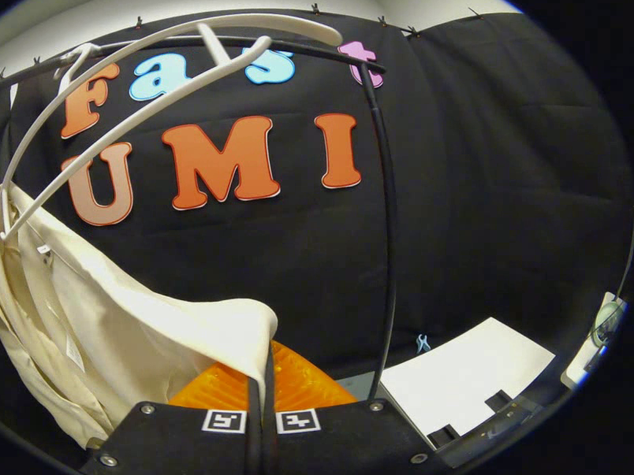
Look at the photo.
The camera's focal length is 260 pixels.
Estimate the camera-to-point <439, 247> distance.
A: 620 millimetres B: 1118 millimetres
B
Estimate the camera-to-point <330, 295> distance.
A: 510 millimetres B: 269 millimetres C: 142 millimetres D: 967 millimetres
D
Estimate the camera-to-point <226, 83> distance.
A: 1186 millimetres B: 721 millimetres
B
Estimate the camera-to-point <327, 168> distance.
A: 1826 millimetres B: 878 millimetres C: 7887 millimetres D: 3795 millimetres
B
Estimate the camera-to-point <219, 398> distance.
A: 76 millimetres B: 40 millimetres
A
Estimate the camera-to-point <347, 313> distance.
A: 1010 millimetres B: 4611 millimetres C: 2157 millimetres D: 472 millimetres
A
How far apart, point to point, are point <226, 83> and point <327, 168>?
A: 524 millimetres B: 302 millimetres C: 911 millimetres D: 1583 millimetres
A
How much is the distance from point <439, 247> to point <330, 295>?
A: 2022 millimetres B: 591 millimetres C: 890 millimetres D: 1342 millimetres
B
